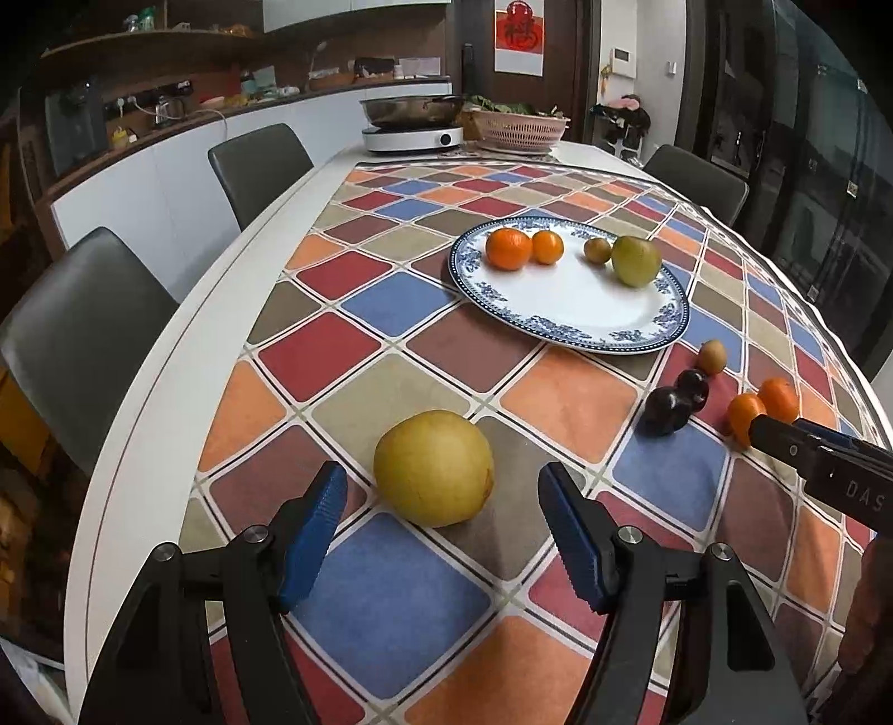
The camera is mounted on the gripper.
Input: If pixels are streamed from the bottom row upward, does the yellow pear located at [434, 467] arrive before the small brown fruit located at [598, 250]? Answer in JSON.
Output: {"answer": "yes"}
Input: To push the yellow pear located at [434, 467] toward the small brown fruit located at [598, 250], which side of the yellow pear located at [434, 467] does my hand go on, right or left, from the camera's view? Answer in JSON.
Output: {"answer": "left"}
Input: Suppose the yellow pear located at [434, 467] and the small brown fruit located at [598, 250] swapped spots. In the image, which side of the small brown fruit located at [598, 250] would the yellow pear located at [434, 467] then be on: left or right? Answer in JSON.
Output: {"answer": "right"}
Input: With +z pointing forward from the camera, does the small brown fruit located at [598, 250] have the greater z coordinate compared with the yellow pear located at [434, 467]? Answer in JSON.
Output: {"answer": "yes"}
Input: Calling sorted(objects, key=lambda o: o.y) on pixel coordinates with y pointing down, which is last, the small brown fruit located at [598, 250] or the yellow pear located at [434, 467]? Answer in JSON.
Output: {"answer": "the yellow pear"}
